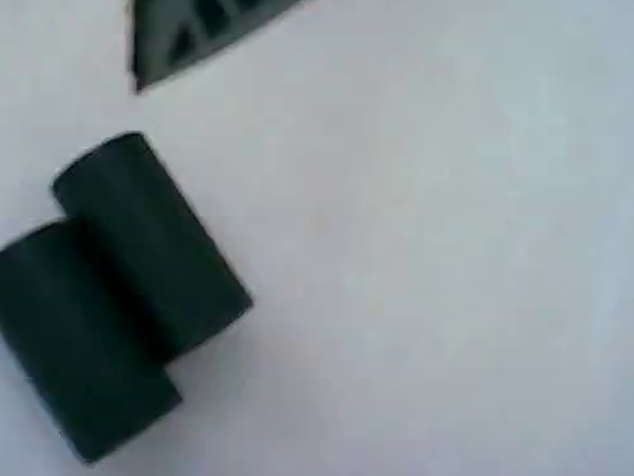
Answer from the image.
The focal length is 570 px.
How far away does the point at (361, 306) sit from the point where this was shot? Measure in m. 0.175
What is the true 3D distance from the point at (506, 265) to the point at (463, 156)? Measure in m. 0.037
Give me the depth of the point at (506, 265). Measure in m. 0.182
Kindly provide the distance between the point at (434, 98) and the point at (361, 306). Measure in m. 0.068
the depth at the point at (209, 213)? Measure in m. 0.170
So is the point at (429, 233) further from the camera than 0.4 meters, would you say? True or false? false
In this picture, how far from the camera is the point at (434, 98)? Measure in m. 0.180
